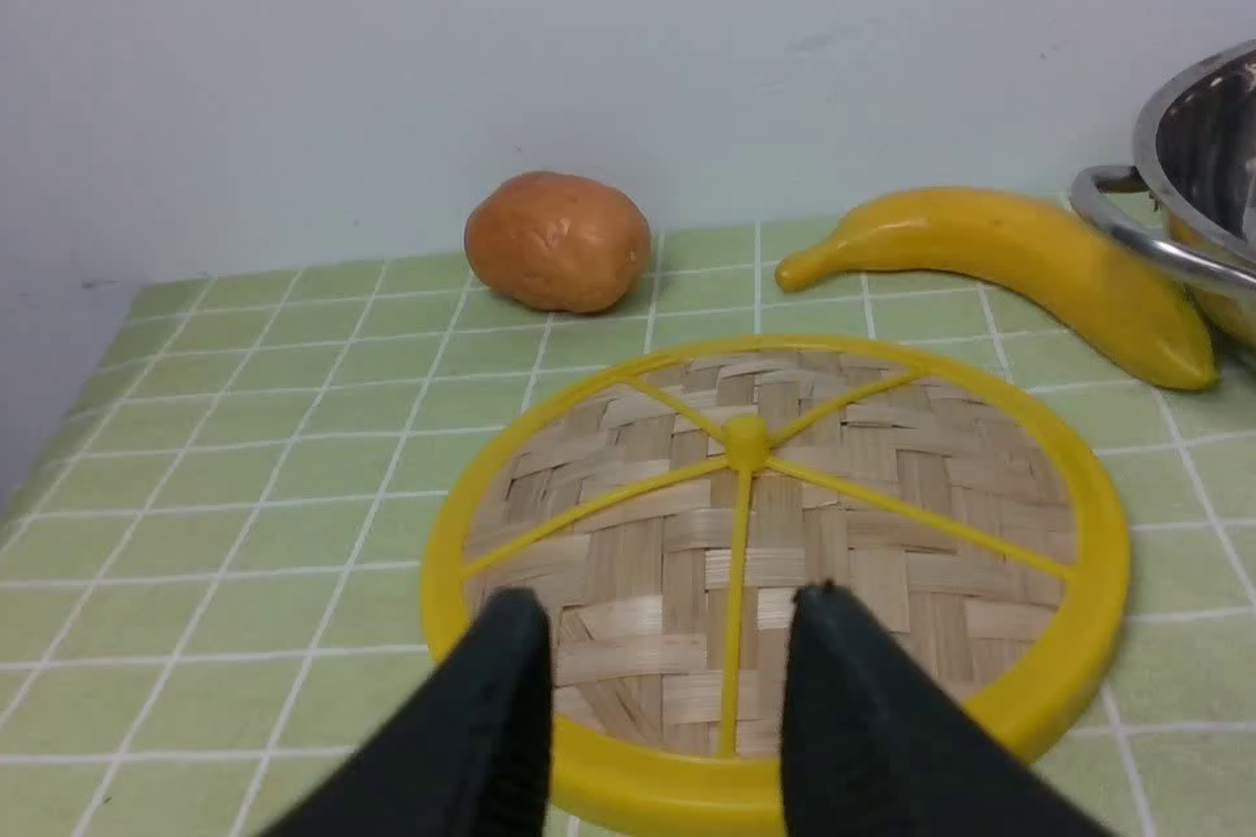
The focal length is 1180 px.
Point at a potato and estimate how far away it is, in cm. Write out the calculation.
Position in the image: (559, 231)
Opposite edges: (475, 211), (638, 272)
Size in pixels = sqrt((638 - 475)^2 + (272 - 211)^2) = 174 px
Physical size ≈ 8.2 cm
Distance from the camera = focal length * physical size / size in pixels = 1180 * 8.2 / 174 = 55.6 cm
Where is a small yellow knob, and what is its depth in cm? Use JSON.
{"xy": [745, 428], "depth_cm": 37.5}
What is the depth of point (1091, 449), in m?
0.386
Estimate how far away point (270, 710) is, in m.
0.363
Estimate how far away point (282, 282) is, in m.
0.619
